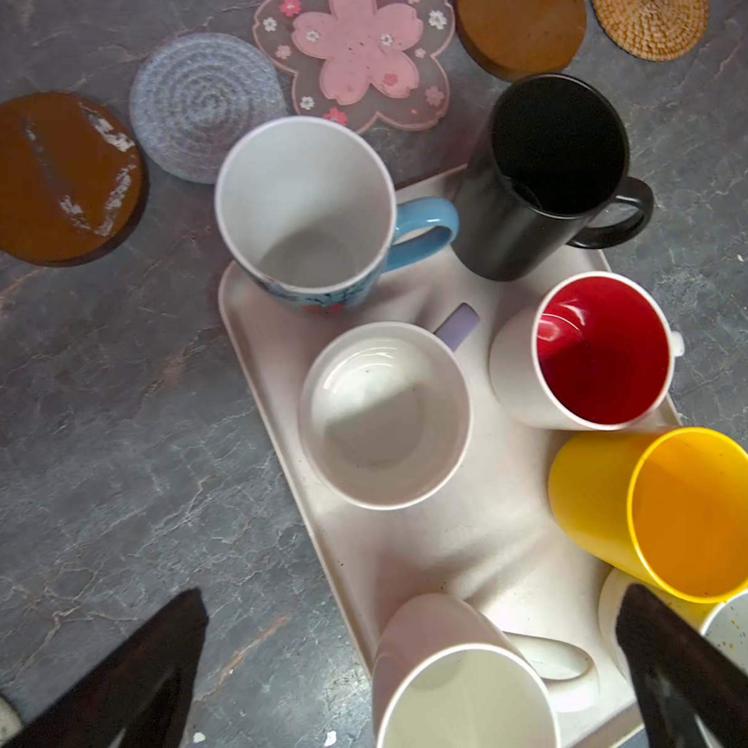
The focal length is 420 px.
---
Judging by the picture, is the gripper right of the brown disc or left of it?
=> right
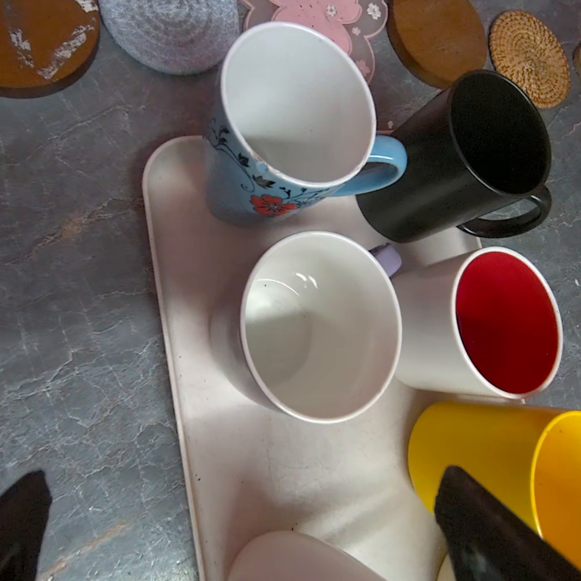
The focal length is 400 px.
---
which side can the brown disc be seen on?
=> left
